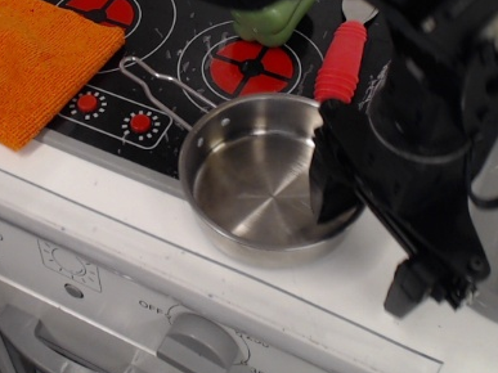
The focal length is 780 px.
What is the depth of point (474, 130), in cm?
27.7
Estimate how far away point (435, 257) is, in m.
0.323
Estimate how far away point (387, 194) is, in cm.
32.5
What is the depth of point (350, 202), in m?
0.395
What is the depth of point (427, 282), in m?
0.320
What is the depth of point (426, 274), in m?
0.322
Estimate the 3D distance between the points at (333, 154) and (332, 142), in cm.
0.7
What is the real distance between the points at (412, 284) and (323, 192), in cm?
6.4
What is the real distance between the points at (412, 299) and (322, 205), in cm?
6.7
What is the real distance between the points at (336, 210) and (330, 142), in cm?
4.6
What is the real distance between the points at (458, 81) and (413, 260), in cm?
9.8
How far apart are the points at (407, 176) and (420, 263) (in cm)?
4.4
